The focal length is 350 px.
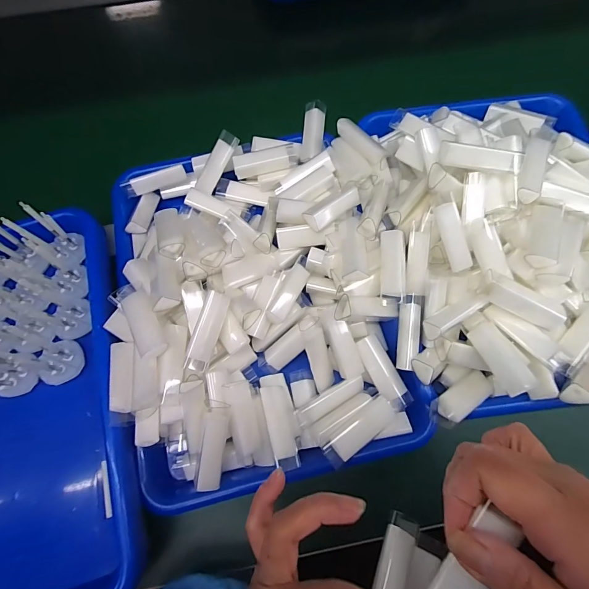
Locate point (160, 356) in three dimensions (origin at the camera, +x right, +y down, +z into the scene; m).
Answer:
(-0.107, 0.050, 0.278)

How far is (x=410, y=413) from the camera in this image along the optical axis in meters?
0.283

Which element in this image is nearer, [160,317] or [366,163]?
[160,317]

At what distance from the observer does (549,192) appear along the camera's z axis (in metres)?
0.304

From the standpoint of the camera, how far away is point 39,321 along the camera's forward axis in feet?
0.987

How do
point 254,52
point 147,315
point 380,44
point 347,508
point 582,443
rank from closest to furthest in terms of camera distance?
point 347,508, point 147,315, point 582,443, point 380,44, point 254,52

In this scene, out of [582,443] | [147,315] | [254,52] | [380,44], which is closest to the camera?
[147,315]

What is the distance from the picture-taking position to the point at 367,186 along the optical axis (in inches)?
13.42

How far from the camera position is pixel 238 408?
0.270 m

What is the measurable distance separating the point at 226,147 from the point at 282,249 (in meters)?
0.119

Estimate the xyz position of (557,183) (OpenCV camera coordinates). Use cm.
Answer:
(22.9, -9.7, 30.1)

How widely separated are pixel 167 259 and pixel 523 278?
11.86 inches

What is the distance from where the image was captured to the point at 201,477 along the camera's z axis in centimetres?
25.9

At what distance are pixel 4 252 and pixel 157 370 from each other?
188 mm

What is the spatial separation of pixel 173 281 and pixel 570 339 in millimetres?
324

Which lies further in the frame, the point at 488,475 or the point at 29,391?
the point at 29,391

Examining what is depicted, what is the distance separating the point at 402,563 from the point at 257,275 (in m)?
0.233

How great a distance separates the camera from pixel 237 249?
31.3 centimetres

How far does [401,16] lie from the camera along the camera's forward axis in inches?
24.07

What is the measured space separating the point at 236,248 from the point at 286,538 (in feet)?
0.721

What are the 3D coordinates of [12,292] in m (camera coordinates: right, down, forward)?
(-0.250, -0.002, 0.308)

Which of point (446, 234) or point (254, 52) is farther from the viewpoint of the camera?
point (254, 52)

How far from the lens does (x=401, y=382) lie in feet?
0.955
